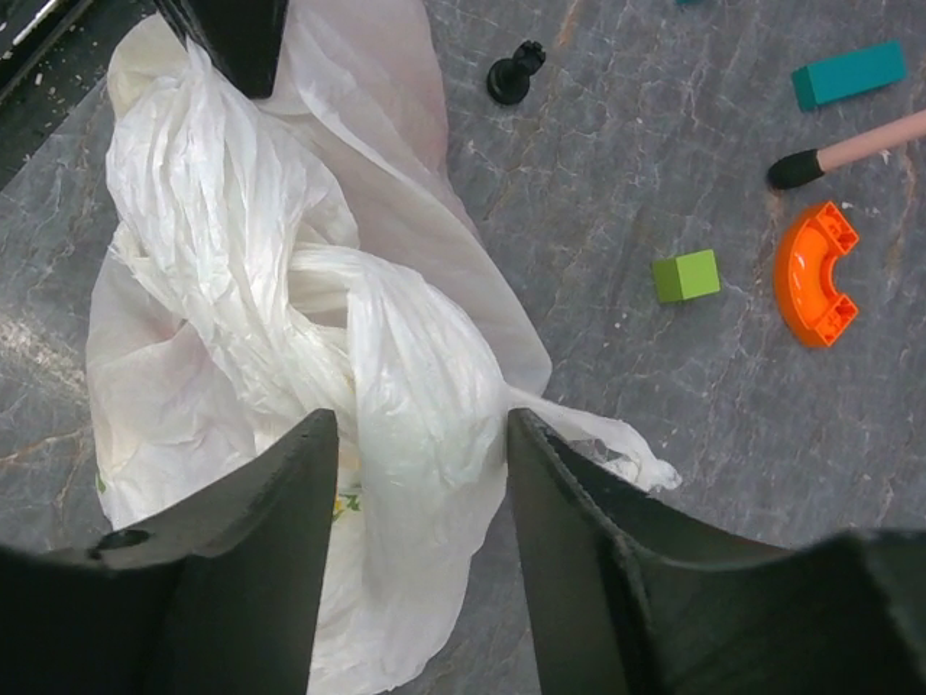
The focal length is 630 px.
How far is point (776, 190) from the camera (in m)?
0.39
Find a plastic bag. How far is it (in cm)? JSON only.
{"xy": [301, 288], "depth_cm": 14.8}
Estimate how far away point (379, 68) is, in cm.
20.7
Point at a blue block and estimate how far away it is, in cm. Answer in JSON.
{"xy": [867, 68], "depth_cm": 39.2}
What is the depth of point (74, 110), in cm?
29.6
